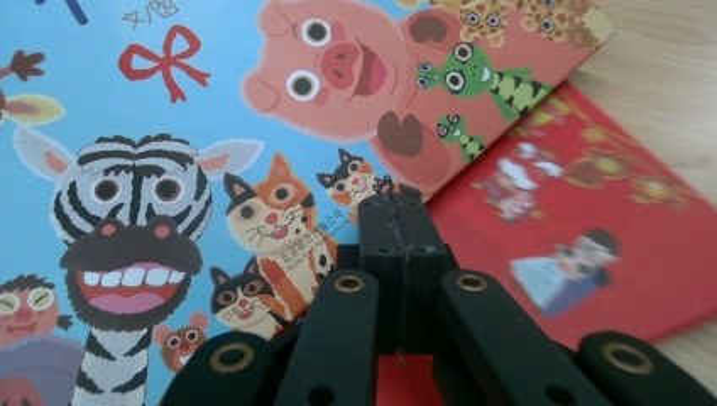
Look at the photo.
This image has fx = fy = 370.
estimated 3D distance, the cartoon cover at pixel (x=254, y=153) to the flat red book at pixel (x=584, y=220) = 4 inches
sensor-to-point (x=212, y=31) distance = 4 inches
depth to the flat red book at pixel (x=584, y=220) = 4 inches
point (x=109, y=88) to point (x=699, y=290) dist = 7 inches
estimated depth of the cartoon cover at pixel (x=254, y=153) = 4 inches
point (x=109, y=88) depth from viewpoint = 4 inches
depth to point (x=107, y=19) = 4 inches
